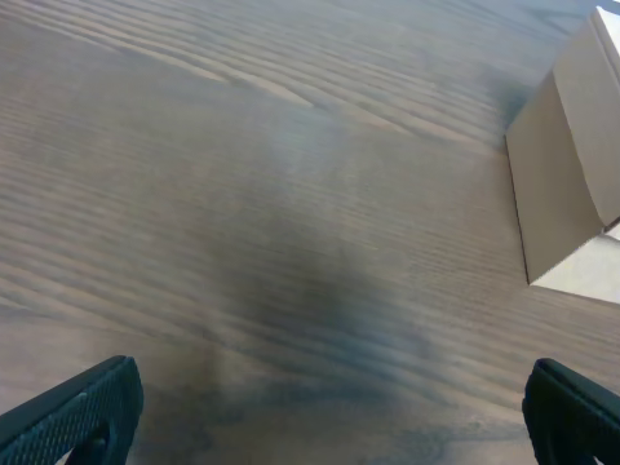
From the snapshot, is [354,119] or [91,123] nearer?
[91,123]

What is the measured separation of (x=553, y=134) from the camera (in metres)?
0.247

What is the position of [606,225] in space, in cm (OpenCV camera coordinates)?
(13.7, -0.3, 18.5)

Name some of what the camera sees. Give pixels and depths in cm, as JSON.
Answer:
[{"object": "box", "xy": [584, 169], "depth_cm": 20.6}]

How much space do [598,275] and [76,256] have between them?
0.271m

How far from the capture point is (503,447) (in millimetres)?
188

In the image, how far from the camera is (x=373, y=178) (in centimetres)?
26.4

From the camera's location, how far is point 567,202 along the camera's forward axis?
8.66 inches

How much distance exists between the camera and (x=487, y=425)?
0.631 feet

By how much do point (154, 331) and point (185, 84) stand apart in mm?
167

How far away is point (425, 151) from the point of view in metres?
0.286

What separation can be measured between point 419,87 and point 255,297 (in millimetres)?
218

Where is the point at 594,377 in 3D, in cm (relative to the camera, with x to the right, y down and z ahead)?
(15.2, 7.8, 21.5)

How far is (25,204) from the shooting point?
8.42 inches

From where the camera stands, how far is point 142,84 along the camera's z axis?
0.894 feet

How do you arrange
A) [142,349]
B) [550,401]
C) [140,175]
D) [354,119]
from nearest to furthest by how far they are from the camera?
[550,401], [142,349], [140,175], [354,119]

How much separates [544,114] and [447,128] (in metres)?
0.065

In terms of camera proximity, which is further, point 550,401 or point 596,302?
point 596,302
